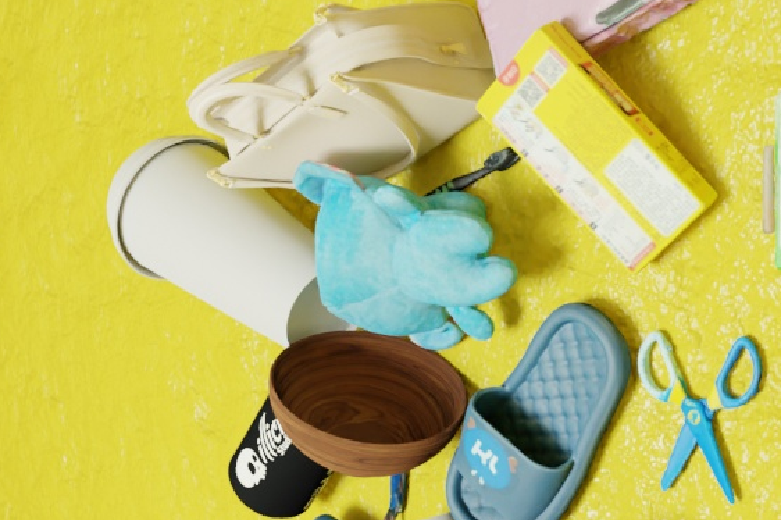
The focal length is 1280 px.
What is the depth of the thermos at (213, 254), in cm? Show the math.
Edge pixels: (147, 142), (347, 329)
Real size parallel to the image plane: about 22.5 cm
Size in the image = sqrt((347 - 147)^2 + (329 - 142)^2) = 274 px
Depth = focal length * real size / size in the image = 1280 * 22.5 / 274 = 105.1 cm
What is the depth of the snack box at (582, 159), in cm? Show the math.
Edge pixels: (513, 60), (679, 235)
Real size parallel to the image plane: about 15.3 cm
Size in the image = sqrt((679 - 513)^2 + (235 - 60)^2) = 241 px
Depth = focal length * real size / size in the image = 1280 * 15.3 / 241 = 81.3 cm
